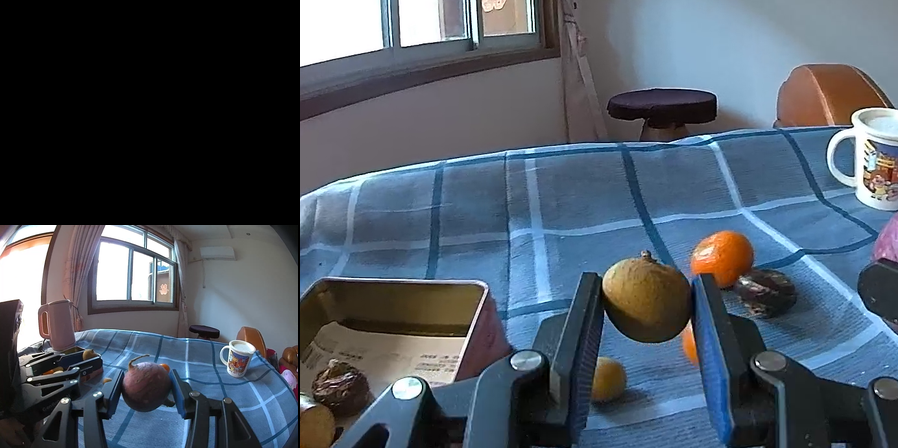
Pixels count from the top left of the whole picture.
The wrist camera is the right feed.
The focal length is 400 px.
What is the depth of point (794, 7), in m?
2.197
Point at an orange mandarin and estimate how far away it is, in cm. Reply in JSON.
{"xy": [722, 257], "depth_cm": 27.5}
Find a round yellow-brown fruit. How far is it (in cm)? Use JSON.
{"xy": [648, 300], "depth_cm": 10.5}
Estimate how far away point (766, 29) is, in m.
2.299
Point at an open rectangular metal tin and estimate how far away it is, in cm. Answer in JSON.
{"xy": [335, 300], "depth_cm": 21.9}
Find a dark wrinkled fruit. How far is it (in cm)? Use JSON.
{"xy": [766, 293], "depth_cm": 24.3}
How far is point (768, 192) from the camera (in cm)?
42.8
